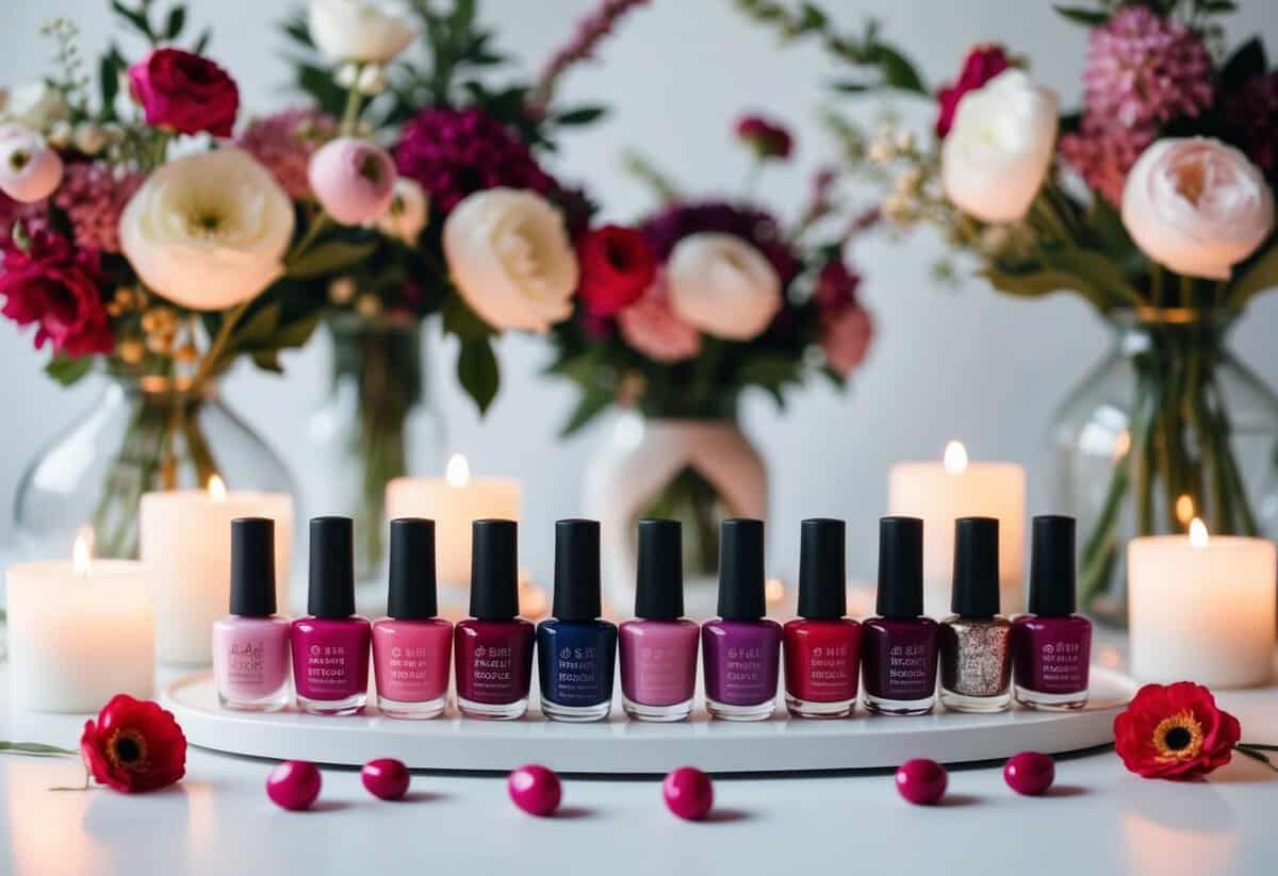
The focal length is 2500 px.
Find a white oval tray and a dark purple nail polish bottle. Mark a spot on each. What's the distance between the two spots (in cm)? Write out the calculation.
White oval tray: at (644, 743), depth ≈ 85.9 cm
Dark purple nail polish bottle: at (900, 627), depth ≈ 88.8 cm
Offset in the image plane ≈ 9.8 cm
Depth offset = 88.8 − 85.9 = 2.9 cm
Total distance = √(offset in the image plane² + depth offset²) = √(9.8² + 2.9²) = 10.2 cm
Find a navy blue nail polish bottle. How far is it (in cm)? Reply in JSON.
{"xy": [575, 630], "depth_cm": 87.8}
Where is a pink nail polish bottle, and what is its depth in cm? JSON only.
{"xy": [411, 630], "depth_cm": 88.5}
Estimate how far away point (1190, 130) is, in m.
1.090
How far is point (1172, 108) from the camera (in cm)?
107.8
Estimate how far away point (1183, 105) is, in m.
1.077
